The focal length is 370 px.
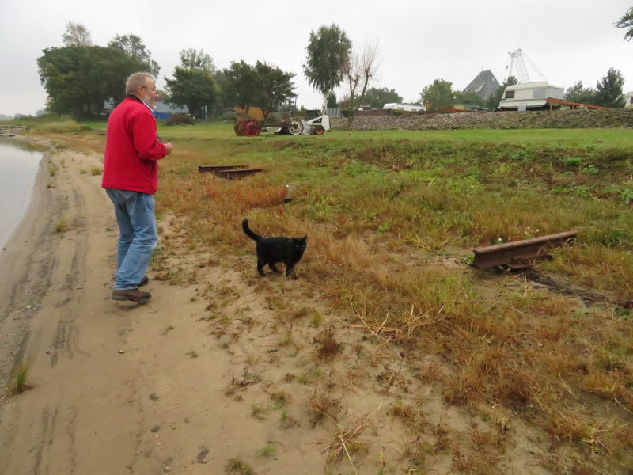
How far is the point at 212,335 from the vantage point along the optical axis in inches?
125

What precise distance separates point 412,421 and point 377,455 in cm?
32

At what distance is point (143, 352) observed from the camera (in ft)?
9.78

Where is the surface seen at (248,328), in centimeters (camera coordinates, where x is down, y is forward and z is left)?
(79, 323, 59)

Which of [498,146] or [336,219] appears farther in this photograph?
[498,146]

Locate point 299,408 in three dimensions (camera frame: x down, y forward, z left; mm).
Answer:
(1068, 2322, 106)

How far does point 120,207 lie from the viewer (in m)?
3.70

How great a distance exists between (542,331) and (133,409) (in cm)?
300

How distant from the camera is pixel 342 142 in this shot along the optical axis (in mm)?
14258

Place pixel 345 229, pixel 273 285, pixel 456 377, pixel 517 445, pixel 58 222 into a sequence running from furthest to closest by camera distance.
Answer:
pixel 58 222 > pixel 345 229 > pixel 273 285 > pixel 456 377 > pixel 517 445

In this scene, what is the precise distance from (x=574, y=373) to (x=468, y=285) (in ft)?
4.42

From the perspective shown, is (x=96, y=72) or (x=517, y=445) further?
(x=96, y=72)

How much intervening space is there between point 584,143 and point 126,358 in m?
11.1

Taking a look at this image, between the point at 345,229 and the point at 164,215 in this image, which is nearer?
the point at 345,229

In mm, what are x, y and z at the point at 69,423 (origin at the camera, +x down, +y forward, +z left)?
(1137, 2283, 1515)

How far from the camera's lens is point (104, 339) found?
3.19 meters

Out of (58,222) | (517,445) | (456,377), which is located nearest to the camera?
(517,445)

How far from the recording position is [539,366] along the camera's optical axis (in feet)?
8.38

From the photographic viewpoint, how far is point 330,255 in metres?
4.55

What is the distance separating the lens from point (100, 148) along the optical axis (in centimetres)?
2352

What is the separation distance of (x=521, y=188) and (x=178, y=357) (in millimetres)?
6832

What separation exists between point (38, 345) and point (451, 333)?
11.2 feet

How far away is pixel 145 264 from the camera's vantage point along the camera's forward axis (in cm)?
377
